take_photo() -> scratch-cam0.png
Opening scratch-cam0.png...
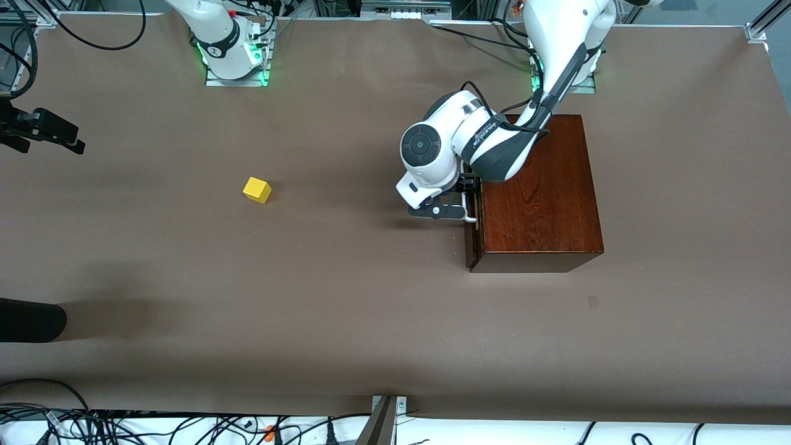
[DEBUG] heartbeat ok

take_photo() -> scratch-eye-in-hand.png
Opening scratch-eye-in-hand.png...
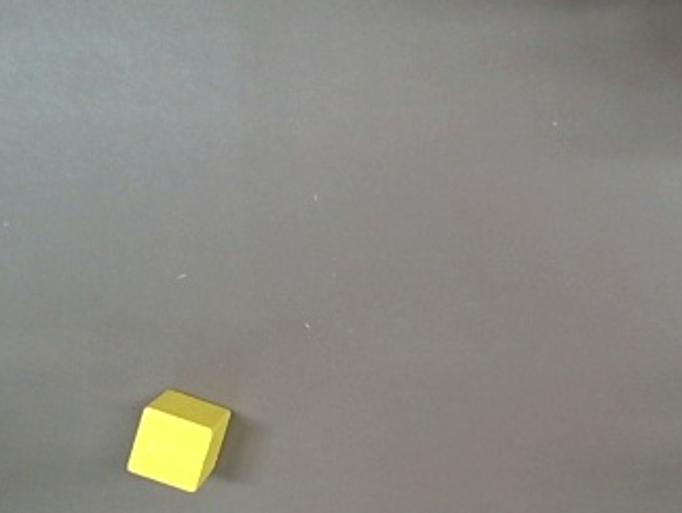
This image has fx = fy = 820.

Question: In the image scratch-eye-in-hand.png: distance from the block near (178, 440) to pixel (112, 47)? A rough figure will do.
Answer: Approximately 27 cm.

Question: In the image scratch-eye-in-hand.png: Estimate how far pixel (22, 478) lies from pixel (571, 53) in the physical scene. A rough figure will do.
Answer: Approximately 51 cm.

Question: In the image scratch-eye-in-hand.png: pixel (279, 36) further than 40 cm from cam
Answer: Yes.

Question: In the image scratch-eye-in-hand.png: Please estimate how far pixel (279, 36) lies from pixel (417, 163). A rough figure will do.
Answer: Approximately 13 cm.

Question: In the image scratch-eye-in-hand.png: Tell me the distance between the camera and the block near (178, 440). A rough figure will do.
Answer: Approximately 56 cm.

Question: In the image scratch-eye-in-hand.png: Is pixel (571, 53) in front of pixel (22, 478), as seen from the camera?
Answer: Yes.

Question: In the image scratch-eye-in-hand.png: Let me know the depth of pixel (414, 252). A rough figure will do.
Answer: Approximately 58 cm.

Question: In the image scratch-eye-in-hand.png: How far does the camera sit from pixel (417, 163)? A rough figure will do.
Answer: Approximately 57 cm.

